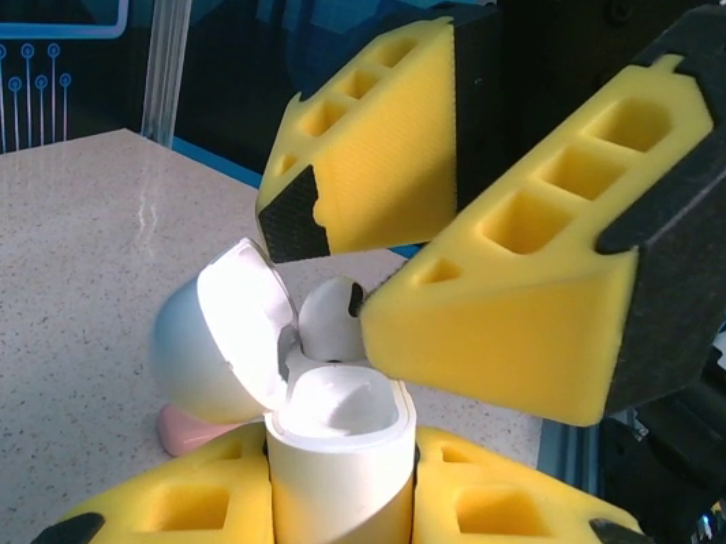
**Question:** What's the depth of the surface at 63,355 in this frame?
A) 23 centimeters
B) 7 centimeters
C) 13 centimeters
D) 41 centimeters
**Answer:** D

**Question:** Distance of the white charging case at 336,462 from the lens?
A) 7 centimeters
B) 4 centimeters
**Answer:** A

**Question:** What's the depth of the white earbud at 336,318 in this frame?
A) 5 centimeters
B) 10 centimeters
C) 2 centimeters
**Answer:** B

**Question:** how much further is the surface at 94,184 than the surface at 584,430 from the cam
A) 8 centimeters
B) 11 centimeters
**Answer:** B

